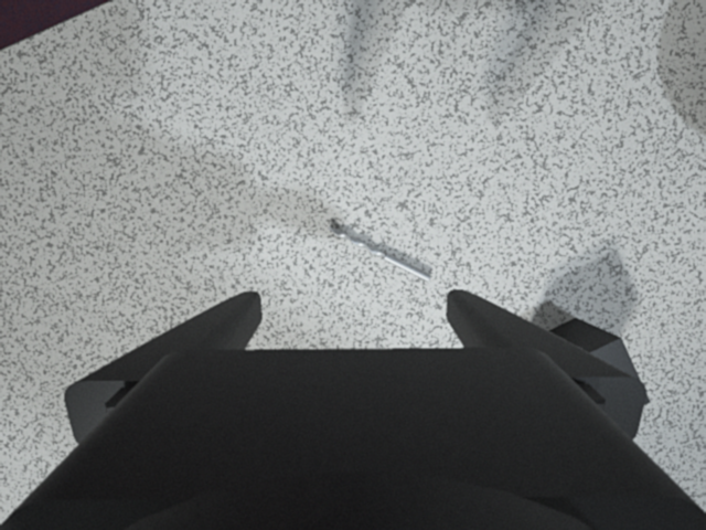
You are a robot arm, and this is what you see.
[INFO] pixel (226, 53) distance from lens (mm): 193
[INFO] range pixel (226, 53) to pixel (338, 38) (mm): 59
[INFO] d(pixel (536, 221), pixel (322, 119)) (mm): 130
